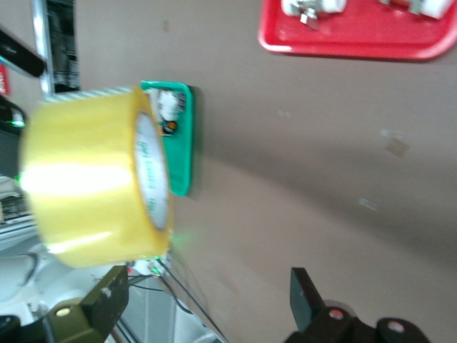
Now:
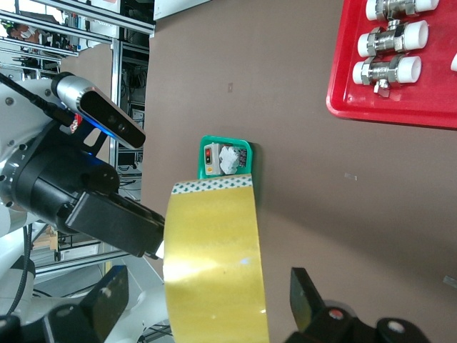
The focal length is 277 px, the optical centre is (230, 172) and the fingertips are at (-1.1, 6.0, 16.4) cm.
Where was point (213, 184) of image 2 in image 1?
[92, 94]
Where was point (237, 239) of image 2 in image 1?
[105, 142]
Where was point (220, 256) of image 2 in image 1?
[86, 160]
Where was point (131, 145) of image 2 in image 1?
[26, 72]
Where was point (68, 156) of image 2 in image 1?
out of view
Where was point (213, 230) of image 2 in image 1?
[79, 135]
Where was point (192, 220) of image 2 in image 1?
[58, 126]
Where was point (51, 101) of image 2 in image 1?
out of view
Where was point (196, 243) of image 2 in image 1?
[60, 148]
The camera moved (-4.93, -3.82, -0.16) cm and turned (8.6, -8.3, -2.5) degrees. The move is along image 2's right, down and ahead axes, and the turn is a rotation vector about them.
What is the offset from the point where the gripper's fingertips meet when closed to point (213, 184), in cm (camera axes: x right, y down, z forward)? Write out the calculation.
In image 1: (92, 94)
Lens distortion: small
Without the rotation = (92, 94) rotated by (-8.6, 8.3, 2.5) degrees = (145, 136)
Parallax in x = 145 − 213 = -68 px
Pixels from centre = 145 − 230 = -85 px
Depth = (focal length × move right − pixels from centre × move ahead) ÷ parallax = (277 × (-4.93) − (-85) × (-0.16)) ÷ (-68) = (-1365.61 − 13.6) ÷ (-68) = -1379.21 ÷ (-68) = 20.3 cm
Right of the camera = (x − centre x) × depth ÷ focal length = (213 − 230) × 20.3 ÷ 277 = -1.2 cm
Down from the camera = (y − centre y) × depth ÷ focal length = (184 − 172) × 20.3 ÷ 277 = 0.9 cm
Offset = (right, down, depth) − fingertips = (-1.2, 0.9, 20.3) − (-1.1, 6.0, 16.4) = (-0.1, -5.1, 3.9) cm
If I closed now, would that point be between the fingertips? no
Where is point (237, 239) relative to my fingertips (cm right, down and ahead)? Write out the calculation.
In image 1: (105, 142)
Lens distortion: small
Without the rotation = (105, 142) rotated by (-8.6, 8.3, 2.5) degrees = (152, 180)
Parallax in x = 152 − 237 = -85 px
Pixels from centre = 152 − 230 = -78 px
Depth = (focal length × move right − pixels from centre × move ahead) ÷ parallax = (277 × (-4.93) − (-78) × (-0.16)) ÷ (-85) = (-1365.61 − 12.48) ÷ (-85) = -1378.09 ÷ (-85) = 16.2 cm
Right of the camera = (x − centre x) × depth ÷ focal length = (237 − 230) × 16.2 ÷ 277 = 0.4 cm
Down from the camera = (y − centre y) × depth ÷ focal length = (239 − 172) × 16.2 ÷ 277 = 3.9 cm
Offset = (right, down, depth) − fingertips = (0.4, 3.9, 16.2) − (-1.1, 6.0, 16.4) = (1.5, -2.1, -0.2) cm
If I closed now, would that point be between the fingertips? no
